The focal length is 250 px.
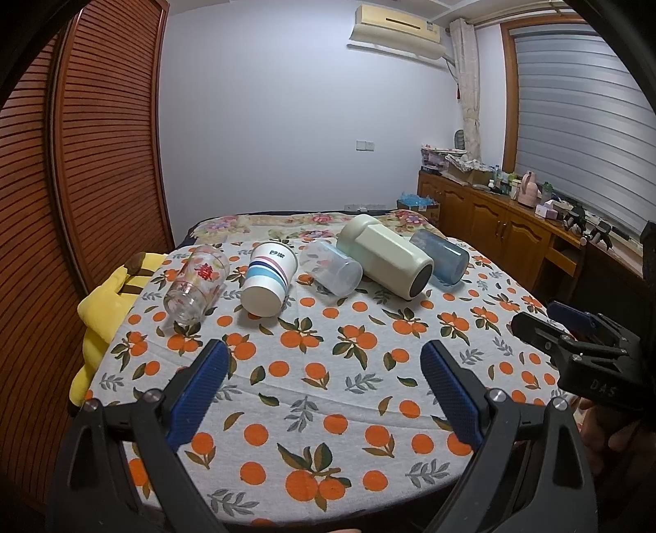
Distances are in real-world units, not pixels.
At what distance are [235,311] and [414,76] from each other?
100.82 inches

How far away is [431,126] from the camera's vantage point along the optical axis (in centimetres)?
202.9

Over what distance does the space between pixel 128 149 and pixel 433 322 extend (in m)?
1.173

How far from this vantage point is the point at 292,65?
156.9 centimetres

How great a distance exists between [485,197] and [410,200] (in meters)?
0.704

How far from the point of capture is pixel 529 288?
3.758 feet

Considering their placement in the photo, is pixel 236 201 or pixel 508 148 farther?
pixel 236 201

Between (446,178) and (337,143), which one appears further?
(337,143)

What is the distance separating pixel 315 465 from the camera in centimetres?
15.1

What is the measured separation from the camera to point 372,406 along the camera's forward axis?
0.661 ft

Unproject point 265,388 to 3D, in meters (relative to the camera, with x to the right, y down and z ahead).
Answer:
(-0.057, 0.109, 0.214)

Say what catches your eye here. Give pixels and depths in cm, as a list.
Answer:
- striped cup (269, 279): 28.6 cm

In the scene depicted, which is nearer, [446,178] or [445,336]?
[445,336]

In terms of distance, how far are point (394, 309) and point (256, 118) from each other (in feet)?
6.795

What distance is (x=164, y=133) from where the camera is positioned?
1.620 metres

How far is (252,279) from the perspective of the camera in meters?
0.284

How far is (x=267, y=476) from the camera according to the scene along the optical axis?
0.139 meters

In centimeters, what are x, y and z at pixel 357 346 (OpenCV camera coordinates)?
(3.5, 8.2, 26.8)
